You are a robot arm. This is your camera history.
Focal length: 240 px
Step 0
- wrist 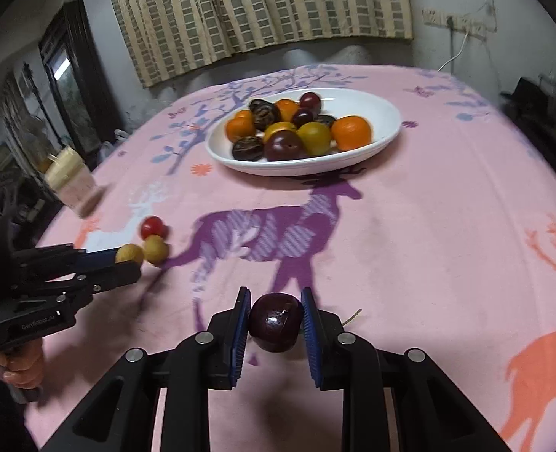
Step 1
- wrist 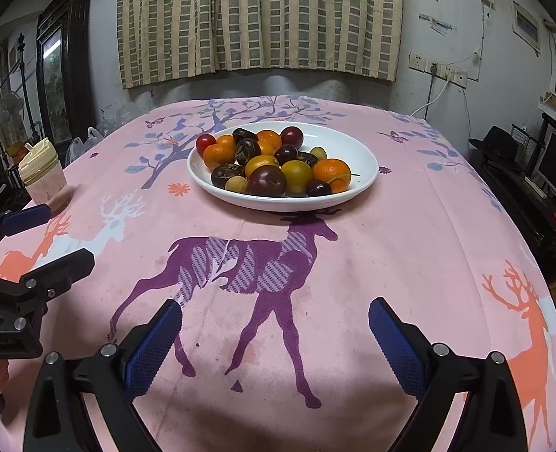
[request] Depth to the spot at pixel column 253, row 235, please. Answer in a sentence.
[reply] The spot at pixel column 253, row 235 is at a depth of 22.8 cm.
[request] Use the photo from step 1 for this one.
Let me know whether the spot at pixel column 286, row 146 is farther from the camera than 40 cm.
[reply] No.
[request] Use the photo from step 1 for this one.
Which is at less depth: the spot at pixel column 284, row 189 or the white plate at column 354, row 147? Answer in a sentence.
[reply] Looking at the spot at pixel column 284, row 189 and the white plate at column 354, row 147, what sits nearer the lens is the spot at pixel column 284, row 189.
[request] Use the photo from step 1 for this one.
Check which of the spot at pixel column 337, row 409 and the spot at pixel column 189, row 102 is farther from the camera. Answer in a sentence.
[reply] Of the two, the spot at pixel column 337, row 409 and the spot at pixel column 189, row 102, the farther is the spot at pixel column 189, row 102.
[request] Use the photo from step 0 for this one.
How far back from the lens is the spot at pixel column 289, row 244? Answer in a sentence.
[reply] The camera is separated from the spot at pixel column 289, row 244 by 18.4 cm.
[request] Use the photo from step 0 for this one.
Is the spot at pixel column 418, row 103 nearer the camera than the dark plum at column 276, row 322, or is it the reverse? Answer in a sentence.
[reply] Looking at the spot at pixel column 418, row 103 and the dark plum at column 276, row 322, what sits nearer the lens is the dark plum at column 276, row 322.
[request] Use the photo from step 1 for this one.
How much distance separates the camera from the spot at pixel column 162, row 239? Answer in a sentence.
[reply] The spot at pixel column 162, row 239 is at a depth of 22.5 cm.
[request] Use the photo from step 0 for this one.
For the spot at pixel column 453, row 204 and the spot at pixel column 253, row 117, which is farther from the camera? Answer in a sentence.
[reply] Measured from the camera, the farther of the spot at pixel column 453, row 204 and the spot at pixel column 253, row 117 is the spot at pixel column 253, row 117.
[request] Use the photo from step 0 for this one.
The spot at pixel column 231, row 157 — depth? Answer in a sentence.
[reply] The depth at the spot at pixel column 231, row 157 is 27.9 cm.
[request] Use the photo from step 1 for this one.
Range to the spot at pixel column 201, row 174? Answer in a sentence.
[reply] From the lens, the spot at pixel column 201, row 174 is about 28.3 cm away.
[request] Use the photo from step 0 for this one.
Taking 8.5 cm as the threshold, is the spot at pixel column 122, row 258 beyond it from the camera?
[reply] Yes.
